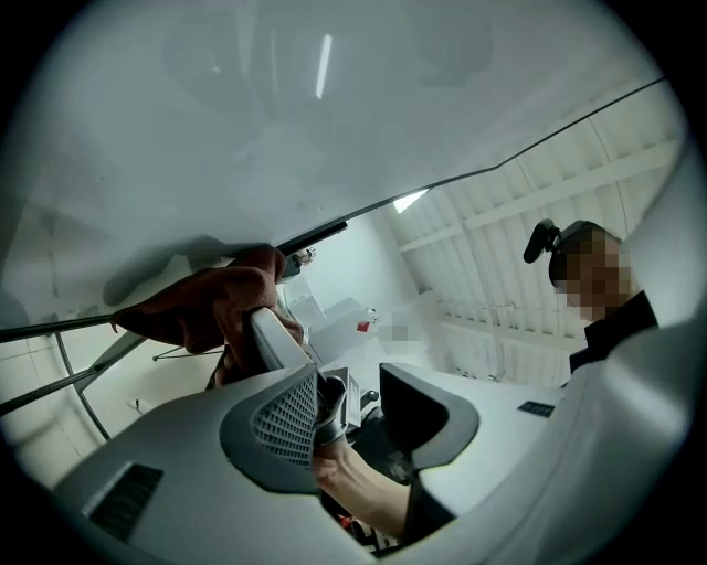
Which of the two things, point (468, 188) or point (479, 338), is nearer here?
point (468, 188)

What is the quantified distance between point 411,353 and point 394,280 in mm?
1338

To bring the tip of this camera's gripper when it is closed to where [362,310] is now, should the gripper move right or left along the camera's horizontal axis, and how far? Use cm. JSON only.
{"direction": "right", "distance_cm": 16.6}

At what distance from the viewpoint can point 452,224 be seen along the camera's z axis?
186.1 cm

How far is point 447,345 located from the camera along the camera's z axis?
3007 mm

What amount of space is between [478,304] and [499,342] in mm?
640

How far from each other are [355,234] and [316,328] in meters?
1.576

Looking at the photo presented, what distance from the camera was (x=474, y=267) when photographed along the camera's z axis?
1.836m

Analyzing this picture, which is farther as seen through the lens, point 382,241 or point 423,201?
point 382,241

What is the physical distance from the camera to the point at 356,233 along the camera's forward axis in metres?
2.671

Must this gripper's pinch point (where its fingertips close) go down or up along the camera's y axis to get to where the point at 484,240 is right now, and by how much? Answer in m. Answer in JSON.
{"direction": "up", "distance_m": 0.473}

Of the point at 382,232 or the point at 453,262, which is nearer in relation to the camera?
the point at 453,262

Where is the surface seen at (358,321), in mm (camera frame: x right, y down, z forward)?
(117, 562, 2063)

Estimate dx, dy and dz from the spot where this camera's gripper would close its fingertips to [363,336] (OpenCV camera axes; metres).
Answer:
(0.182, 0.704, 1.960)

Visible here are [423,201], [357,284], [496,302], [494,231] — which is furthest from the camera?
[357,284]

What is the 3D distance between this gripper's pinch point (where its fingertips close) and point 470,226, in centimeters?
201.9

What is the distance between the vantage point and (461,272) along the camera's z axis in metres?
2.082

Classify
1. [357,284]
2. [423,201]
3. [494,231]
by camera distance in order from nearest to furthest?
[494,231] < [423,201] < [357,284]

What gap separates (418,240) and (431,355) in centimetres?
221.5

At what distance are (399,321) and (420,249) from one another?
1256 mm

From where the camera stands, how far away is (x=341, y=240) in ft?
8.553

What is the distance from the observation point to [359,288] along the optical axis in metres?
2.639

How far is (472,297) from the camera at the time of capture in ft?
6.773

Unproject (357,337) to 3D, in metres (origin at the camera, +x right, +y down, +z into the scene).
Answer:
(0.103, 0.762, 2.047)

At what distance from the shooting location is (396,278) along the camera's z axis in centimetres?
282.6

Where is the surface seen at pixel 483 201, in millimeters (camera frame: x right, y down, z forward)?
(1373, -780, 1351)

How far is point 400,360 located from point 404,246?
1969mm
